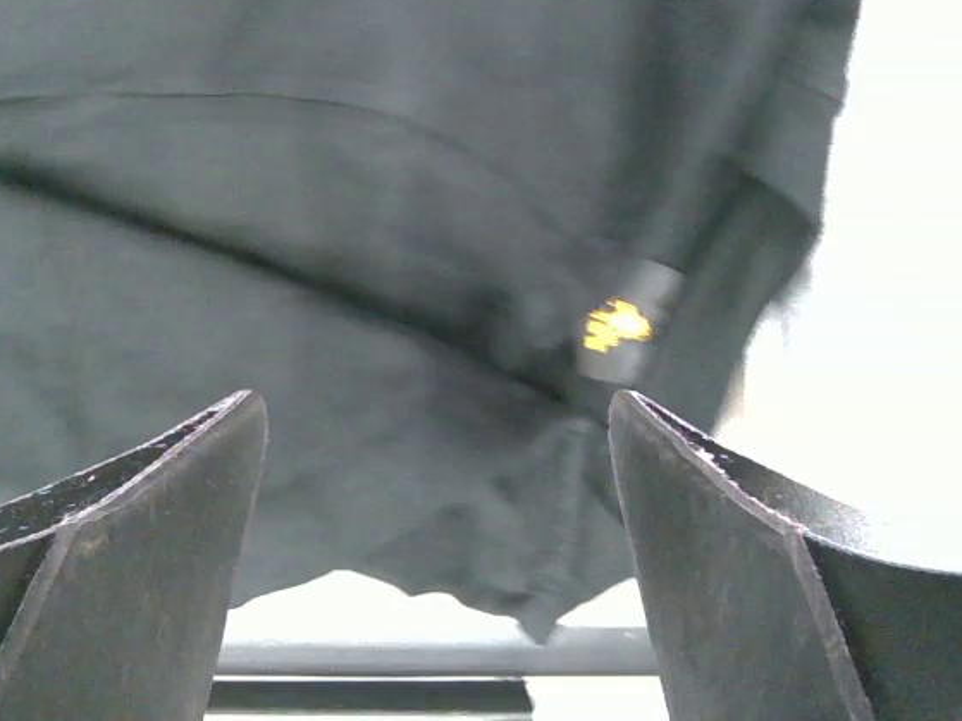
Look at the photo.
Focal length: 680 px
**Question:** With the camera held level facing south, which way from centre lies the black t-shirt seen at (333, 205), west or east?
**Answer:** east

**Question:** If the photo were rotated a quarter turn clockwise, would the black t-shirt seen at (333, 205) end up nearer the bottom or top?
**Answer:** top

